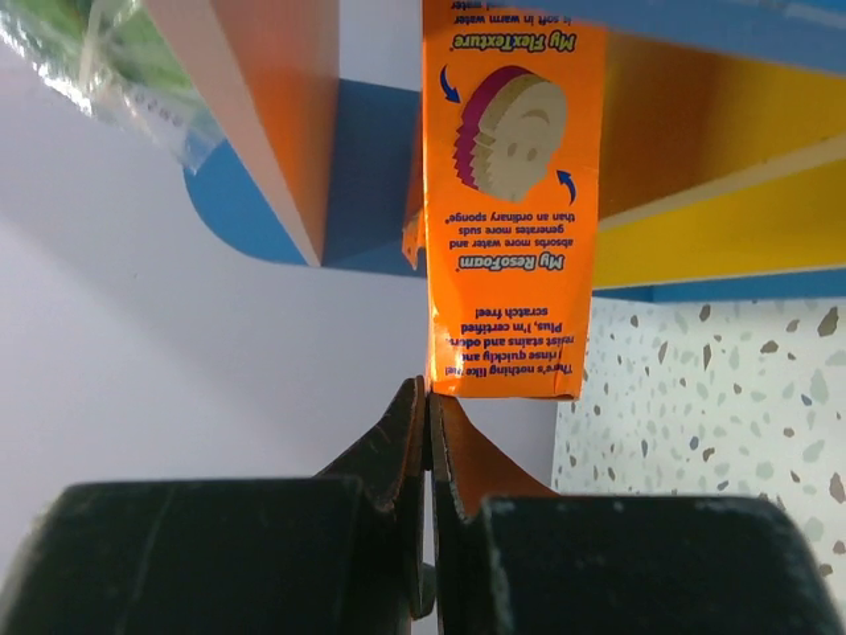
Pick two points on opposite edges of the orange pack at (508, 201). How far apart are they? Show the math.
Real span: about 3.9 cm
Opposite edges: (424, 195), (596, 208)
Apparent span = sqrt((596 - 424)^2 + (208 - 195)^2) = 172 px
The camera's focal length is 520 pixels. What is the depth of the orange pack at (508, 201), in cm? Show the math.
Distance = focal length * real span / apparent span = 520 * 3.9 / 172 = 11.8 cm
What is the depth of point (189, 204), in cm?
81.1
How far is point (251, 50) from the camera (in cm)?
11.2
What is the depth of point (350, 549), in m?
0.04
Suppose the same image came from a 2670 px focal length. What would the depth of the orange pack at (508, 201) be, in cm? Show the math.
Distance = focal length * real span / apparent span = 2670 * 3.9 / 172 = 60.5 cm
